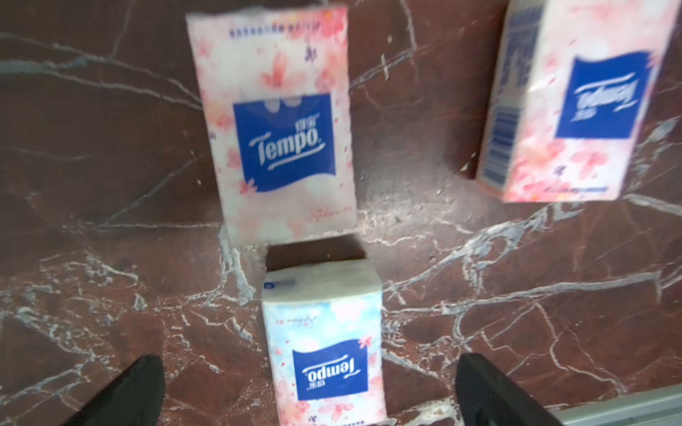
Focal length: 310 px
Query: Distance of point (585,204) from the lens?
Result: Approx. 6.9 in
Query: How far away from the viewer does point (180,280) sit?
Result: Approx. 5.7 in
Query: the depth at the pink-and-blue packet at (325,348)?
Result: Approx. 5.5 in
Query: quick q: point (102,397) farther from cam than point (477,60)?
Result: No
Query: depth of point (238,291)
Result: Approx. 6.1 in
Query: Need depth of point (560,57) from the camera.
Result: Approx. 4.5 in
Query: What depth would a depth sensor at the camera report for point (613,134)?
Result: Approx. 5.1 in
